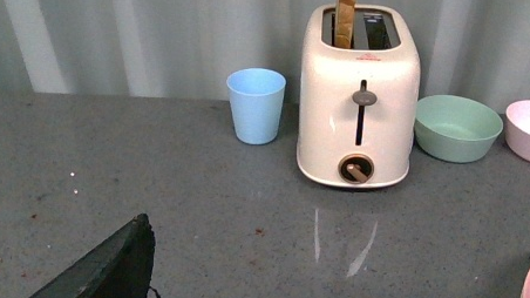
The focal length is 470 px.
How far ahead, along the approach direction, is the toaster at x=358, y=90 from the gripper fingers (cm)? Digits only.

35.9

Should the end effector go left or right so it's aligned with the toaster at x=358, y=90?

right

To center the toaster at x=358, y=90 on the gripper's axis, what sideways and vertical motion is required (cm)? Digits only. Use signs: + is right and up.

(4.9, -13.2)

